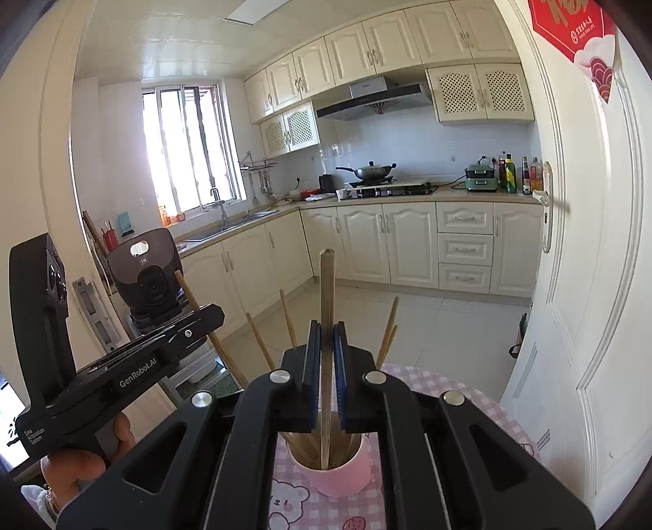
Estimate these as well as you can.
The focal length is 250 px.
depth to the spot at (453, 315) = 153cm.
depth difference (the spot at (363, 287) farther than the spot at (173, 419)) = 212cm.
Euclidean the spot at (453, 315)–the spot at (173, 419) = 176cm.
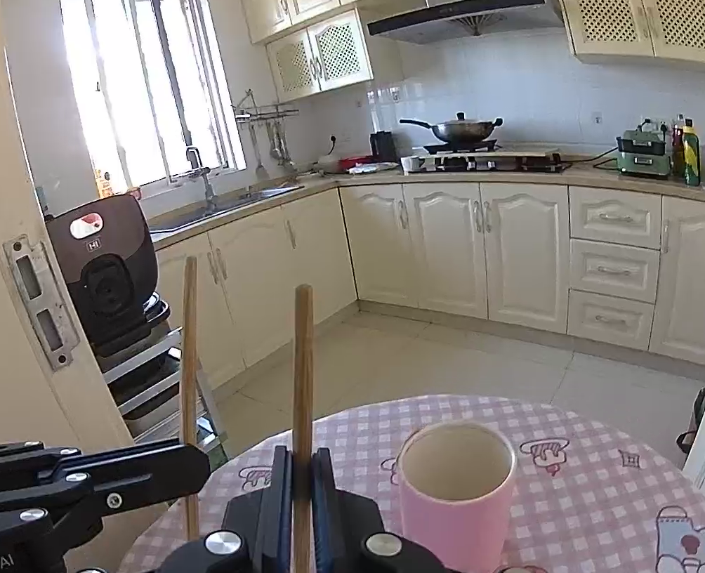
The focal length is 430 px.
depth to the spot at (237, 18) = 231cm.
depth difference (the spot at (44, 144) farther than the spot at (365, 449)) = 111cm.
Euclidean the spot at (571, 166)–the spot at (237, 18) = 209cm.
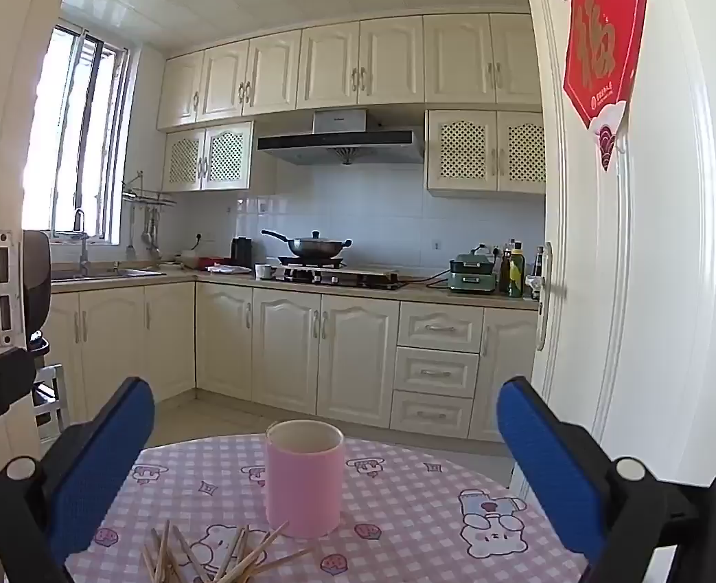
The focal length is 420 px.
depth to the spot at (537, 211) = 221cm.
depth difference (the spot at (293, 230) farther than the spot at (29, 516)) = 263cm.
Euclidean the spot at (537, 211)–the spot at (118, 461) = 243cm.
